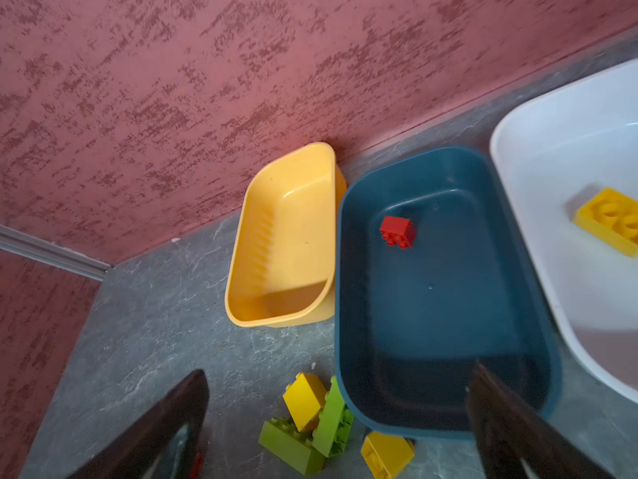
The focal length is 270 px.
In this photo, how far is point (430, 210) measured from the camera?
0.321 m

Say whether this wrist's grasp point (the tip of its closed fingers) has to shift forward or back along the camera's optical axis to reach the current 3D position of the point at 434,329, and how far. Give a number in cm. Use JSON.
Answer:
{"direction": "forward", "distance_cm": 17.2}

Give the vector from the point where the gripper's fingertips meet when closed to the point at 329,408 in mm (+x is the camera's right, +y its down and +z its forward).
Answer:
(7, 106, 170)

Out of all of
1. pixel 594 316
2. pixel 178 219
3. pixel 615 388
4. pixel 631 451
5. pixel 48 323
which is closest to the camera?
pixel 615 388

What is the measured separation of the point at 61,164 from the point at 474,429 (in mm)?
657

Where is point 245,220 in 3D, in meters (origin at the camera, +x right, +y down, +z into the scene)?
(-0.111, -0.028, 0.417)

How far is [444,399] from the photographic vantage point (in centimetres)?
24.0

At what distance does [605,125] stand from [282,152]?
1.336 ft

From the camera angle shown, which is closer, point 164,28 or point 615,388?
point 615,388

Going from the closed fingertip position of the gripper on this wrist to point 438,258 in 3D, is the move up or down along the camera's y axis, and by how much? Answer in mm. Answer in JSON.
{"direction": "up", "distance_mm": 28}

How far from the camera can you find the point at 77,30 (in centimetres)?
31.5

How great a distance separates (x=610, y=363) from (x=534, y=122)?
0.206 meters

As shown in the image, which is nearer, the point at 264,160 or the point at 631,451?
the point at 631,451

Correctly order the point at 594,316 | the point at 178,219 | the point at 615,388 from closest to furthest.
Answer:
the point at 615,388, the point at 594,316, the point at 178,219

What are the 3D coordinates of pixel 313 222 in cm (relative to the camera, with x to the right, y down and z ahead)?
(-0.7, -2.6, 42.0)

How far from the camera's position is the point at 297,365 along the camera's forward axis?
13.31 inches

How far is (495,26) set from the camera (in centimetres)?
30.6

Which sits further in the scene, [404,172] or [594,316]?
[404,172]

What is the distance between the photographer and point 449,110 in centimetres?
38.3

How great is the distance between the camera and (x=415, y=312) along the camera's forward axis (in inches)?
11.16

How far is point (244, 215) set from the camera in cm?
42.0

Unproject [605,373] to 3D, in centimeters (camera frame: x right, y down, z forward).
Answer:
(16.9, 7.4, 15.1)

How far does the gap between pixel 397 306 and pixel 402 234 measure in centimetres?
7.4

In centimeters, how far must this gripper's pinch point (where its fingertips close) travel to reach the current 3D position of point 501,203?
21.0

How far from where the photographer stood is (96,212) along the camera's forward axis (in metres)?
0.597

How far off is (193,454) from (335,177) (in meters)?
0.303

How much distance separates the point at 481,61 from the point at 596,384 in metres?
0.355
